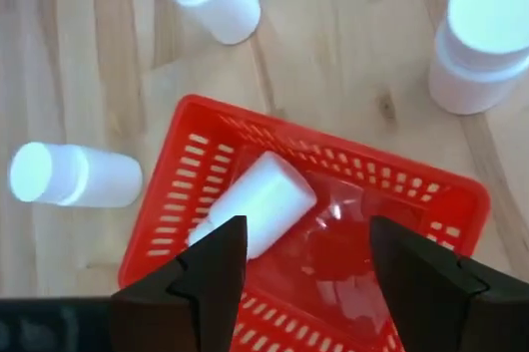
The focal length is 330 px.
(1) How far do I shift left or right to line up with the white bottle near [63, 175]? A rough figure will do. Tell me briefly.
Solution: Estimate: 14 centimetres to the left.
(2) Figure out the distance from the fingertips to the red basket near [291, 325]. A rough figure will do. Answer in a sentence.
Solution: The red basket near [291, 325] is 10 centimetres away.
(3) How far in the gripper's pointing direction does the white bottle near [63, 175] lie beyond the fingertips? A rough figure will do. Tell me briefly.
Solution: 8 centimetres.
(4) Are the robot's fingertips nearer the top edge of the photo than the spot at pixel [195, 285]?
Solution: Yes.
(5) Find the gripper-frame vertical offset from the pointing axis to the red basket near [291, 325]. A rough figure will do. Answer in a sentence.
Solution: Move the gripper 9 centimetres down.
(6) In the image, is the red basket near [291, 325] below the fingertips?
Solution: Yes.
